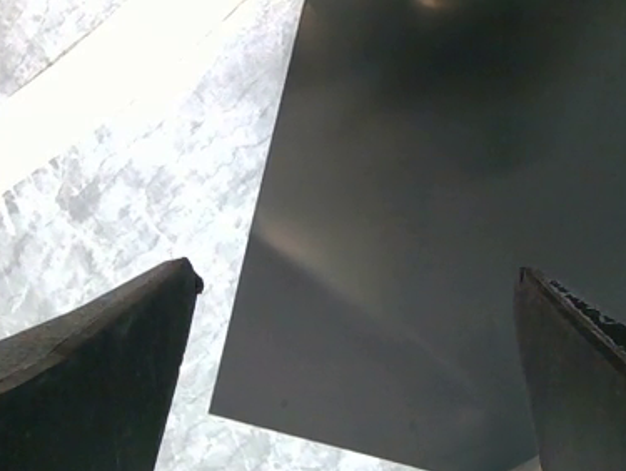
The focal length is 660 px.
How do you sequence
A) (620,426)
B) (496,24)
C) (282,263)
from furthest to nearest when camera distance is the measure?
(282,263)
(496,24)
(620,426)

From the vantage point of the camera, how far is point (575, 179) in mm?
228

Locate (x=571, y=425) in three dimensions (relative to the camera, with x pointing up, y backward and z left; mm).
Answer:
(-31, -105, -43)

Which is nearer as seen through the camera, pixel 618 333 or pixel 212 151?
pixel 618 333

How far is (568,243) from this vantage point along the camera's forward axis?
23.8cm

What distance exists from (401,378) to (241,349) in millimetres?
66

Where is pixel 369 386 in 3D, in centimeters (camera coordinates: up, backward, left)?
(-6.2, -27.3, -2.4)

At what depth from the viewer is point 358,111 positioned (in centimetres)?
22.8

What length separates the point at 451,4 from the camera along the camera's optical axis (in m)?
0.21

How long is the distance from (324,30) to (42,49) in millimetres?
99

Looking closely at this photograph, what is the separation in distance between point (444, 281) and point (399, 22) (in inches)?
3.88

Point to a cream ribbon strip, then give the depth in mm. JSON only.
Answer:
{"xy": [94, 99], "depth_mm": 238}

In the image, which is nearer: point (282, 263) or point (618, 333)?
point (618, 333)

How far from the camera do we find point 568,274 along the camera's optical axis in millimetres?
243

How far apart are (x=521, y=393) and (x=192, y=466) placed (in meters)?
0.15

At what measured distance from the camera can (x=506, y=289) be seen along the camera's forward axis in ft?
0.81

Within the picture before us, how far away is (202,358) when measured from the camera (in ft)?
0.91

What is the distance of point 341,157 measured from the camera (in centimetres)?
23.5
